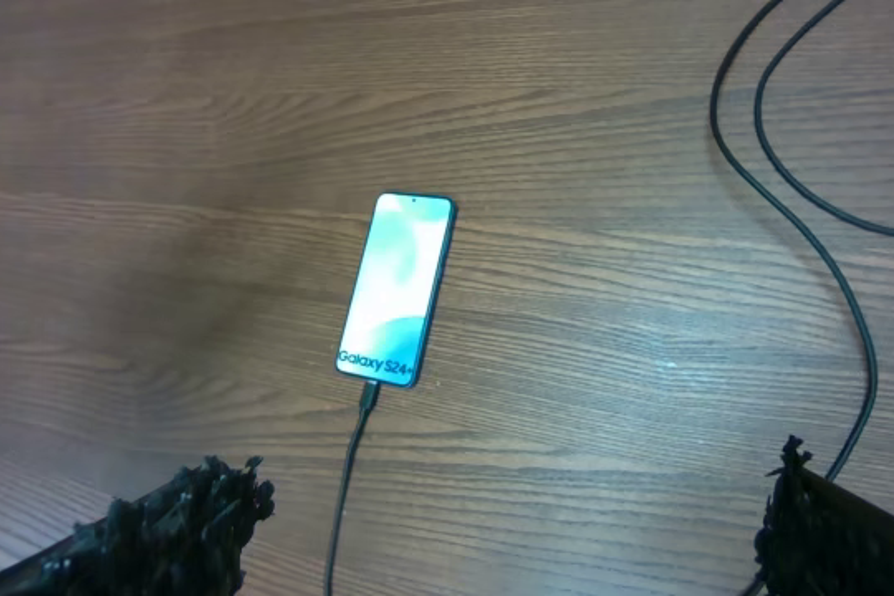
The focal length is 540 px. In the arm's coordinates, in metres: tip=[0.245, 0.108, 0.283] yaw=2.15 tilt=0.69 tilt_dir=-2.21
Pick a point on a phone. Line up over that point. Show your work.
Phone: pixel (413, 221)
Spot straight below the gripper: (631, 434)
Offset right in the image: about -0.171 m
Offset up in the image: about 0.169 m
Image right, in the arm's axes = (cos(yaw), sin(yaw)) = (cos(2.15), sin(2.15)) = (-0.547, 0.837)
Image up, in the arm's axes = (-sin(yaw), cos(yaw)) = (-0.837, -0.547)
Move = offset right * image right + offset up * image up = -0.171 * (-0.547, 0.837) + 0.169 * (-0.837, -0.547) = (-0.048, -0.236) m
Target = tip + move = (0.245, 0.108) + (-0.048, -0.236) = (0.197, -0.128) m
Length of the move = sqrt((-0.048)^2 + (-0.236)^2) = 0.241 m
Lined up before the move (within 0.02 m)? 0.241 >= 0.02, so no
